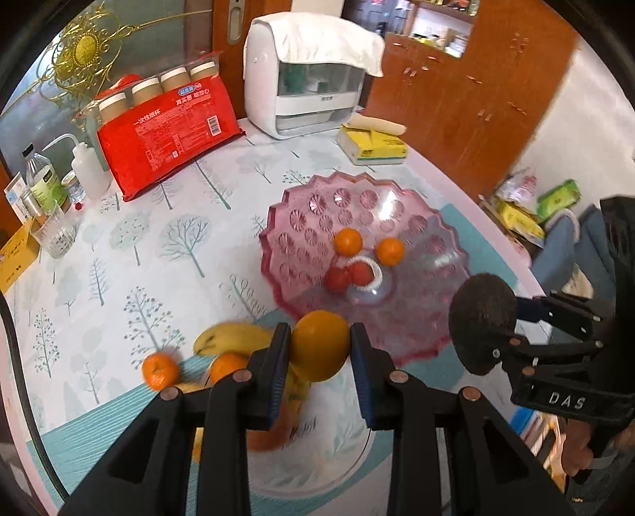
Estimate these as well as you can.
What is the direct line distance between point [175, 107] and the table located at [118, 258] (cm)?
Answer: 28
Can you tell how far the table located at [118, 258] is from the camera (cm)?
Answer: 29
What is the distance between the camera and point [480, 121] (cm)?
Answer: 117
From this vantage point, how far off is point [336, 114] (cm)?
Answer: 51
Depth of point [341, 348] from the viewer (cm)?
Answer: 11
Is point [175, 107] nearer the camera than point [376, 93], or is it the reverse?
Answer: point [175, 107]
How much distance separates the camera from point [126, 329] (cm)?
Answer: 24
